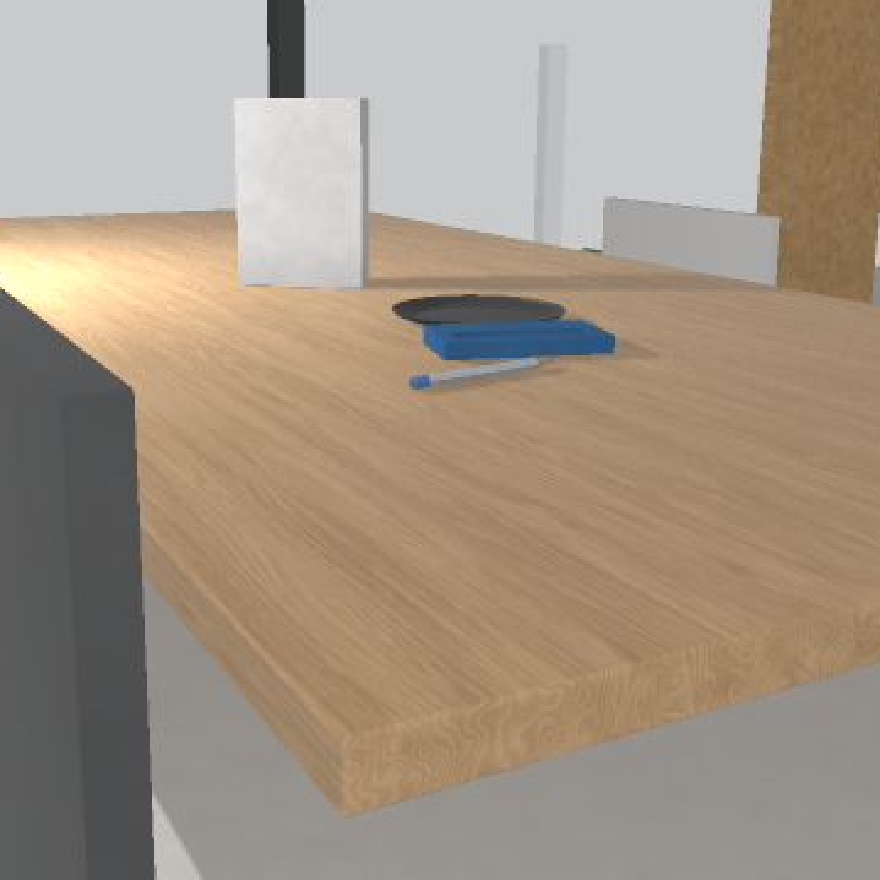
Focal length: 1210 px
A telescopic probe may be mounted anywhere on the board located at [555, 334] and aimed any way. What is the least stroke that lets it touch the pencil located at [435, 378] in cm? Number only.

3.6

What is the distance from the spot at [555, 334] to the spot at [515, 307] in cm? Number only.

19.1

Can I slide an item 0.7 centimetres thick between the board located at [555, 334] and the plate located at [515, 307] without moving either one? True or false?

true

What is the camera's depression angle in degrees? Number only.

16

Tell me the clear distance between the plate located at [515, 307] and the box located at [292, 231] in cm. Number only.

14.3

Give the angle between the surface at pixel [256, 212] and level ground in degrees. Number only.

90

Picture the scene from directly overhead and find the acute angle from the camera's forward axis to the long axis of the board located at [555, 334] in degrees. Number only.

76

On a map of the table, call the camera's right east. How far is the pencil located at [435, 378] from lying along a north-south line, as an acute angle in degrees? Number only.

52

